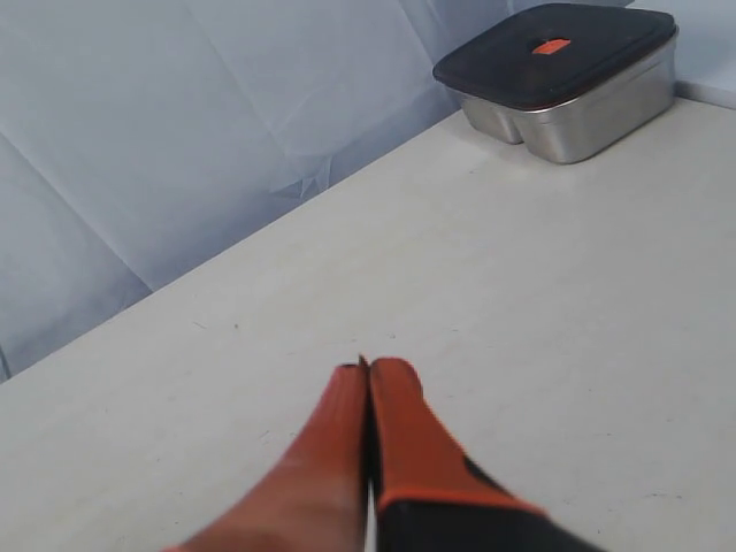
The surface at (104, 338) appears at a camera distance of 0.633 m.
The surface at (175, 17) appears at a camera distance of 0.591 m.
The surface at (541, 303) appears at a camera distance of 0.385 m.
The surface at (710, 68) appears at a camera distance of 0.493 m.
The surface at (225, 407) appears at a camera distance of 0.448 m.
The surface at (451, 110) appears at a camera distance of 0.721 m.
